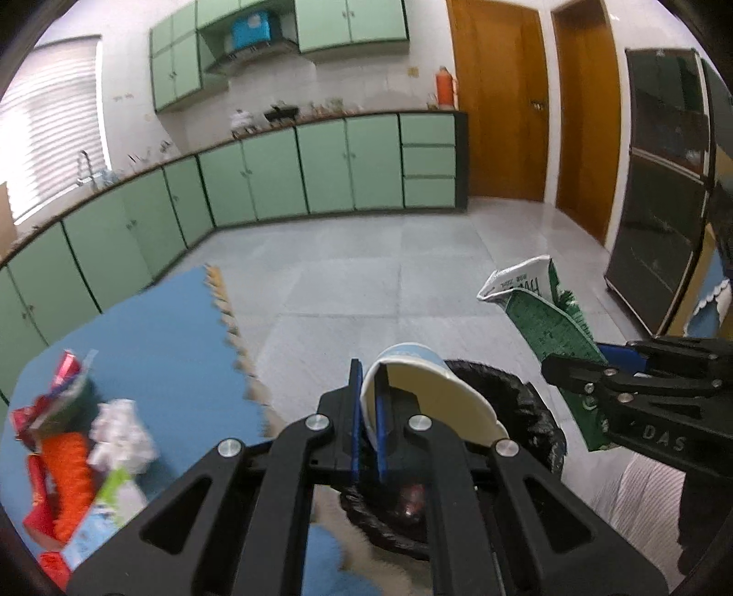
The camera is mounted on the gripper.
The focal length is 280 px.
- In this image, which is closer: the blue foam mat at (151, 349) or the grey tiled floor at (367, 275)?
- The blue foam mat
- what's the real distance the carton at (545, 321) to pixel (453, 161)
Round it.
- Approximately 193 centimetres
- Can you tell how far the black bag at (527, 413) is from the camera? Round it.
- Approximately 37 centimetres
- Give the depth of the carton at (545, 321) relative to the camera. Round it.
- Approximately 13 centimetres
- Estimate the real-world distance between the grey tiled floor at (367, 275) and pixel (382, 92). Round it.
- Approximately 175 centimetres
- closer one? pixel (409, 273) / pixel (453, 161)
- Pixel (409, 273)
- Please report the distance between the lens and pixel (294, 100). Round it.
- Approximately 199 centimetres
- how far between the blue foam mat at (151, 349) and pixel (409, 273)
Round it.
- Approximately 118 centimetres
